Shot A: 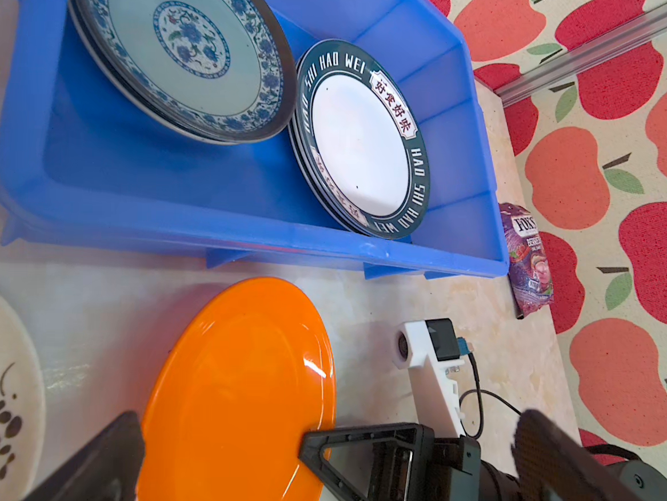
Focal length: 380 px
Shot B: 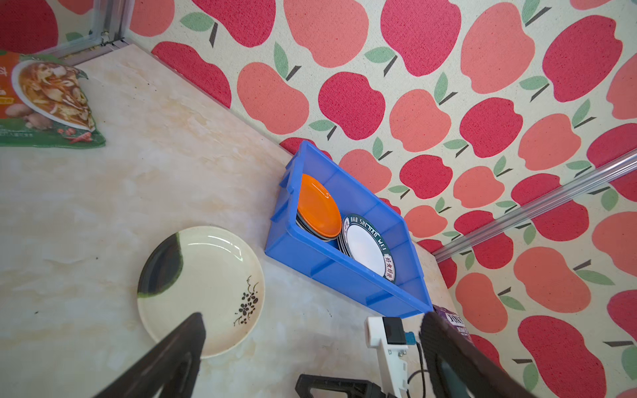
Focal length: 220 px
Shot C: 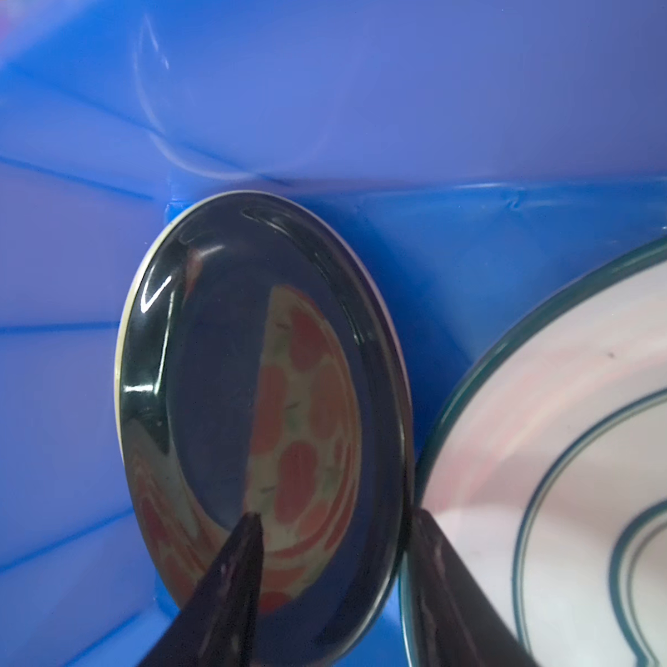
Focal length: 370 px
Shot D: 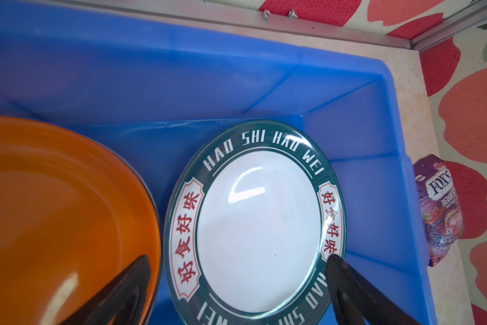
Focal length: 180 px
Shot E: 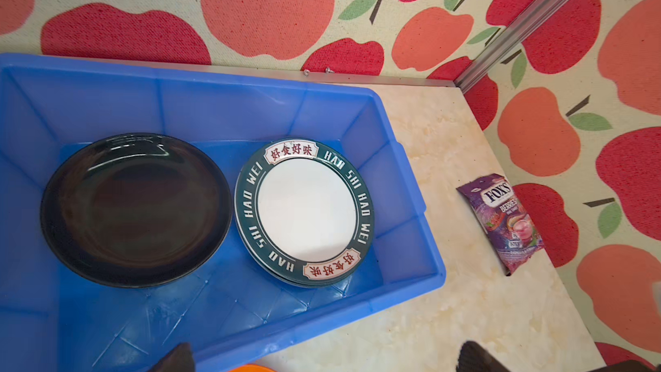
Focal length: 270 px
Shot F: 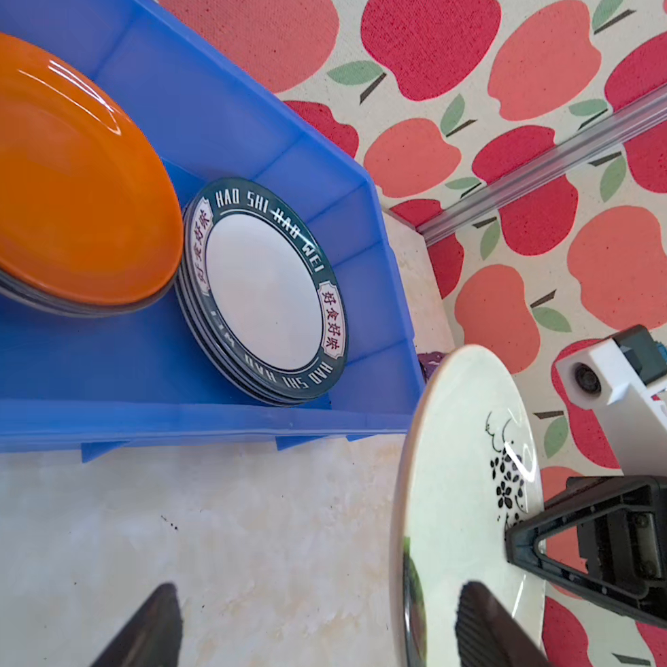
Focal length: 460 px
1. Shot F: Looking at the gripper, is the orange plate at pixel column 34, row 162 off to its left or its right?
Left, that's it.
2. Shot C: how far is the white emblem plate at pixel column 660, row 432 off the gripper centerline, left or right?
Maybe 2.9 inches right.
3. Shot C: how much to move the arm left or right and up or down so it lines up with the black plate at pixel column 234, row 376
1.4 inches left and 0.2 inches up.
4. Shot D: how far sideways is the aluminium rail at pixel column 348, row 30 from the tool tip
Roughly 8.4 inches right for the aluminium rail at pixel column 348, row 30.
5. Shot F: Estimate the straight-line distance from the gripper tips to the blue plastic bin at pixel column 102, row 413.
About 4.4 inches from the blue plastic bin at pixel column 102, row 413.
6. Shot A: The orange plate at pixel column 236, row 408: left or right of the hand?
For the orange plate at pixel column 236, row 408, it's left.
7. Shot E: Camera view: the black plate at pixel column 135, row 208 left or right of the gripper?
Left, judging by the image.
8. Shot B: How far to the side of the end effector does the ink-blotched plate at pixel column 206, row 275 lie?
Just about 5.5 inches left.
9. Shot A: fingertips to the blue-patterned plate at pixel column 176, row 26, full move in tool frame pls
Move the gripper 3.8 inches left, 2.9 inches up and 8.3 inches forward.
